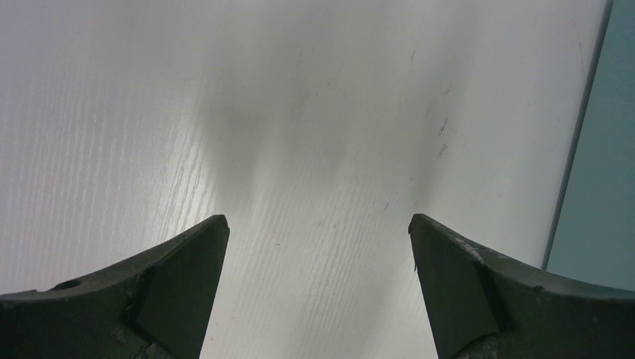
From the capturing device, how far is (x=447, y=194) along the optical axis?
225 millimetres

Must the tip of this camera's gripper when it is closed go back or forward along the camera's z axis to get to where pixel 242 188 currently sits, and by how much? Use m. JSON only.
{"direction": "forward", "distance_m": 0.049}

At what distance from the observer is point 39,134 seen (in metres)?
0.172

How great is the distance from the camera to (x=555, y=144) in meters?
0.231

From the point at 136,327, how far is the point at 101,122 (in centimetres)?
14.3

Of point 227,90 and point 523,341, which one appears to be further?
point 227,90

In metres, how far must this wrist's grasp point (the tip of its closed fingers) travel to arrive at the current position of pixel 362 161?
0.072

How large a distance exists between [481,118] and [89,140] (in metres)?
0.240

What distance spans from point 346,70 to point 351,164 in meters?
0.057

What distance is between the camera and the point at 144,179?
18.7 cm

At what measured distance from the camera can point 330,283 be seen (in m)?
0.227

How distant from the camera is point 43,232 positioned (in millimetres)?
185

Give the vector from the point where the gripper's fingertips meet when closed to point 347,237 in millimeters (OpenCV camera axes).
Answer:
(19, 20, 71)

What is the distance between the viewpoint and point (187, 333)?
4.08 inches

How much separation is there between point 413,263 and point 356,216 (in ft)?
0.194

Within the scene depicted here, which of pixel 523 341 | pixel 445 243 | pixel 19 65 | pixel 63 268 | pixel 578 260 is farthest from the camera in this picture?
pixel 578 260

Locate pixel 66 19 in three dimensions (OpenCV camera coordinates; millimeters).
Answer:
(-129, -81, 162)

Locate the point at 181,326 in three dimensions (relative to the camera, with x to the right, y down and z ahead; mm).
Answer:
(-44, 45, 99)

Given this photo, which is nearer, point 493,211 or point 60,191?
point 60,191

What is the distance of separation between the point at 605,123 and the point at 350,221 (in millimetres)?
179

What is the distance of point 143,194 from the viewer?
0.189 m

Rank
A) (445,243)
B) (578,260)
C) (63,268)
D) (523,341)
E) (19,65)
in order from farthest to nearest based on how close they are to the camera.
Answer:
(578,260) → (63,268) → (19,65) → (445,243) → (523,341)

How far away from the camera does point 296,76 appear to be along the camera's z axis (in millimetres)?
188

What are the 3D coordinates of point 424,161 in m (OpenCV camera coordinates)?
(0.068, -0.013, 0.216)

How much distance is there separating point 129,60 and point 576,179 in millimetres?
297

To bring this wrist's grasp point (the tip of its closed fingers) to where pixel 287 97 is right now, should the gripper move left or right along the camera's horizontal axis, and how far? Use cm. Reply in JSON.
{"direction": "left", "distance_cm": 1.9}

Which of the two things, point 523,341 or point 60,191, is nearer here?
point 523,341
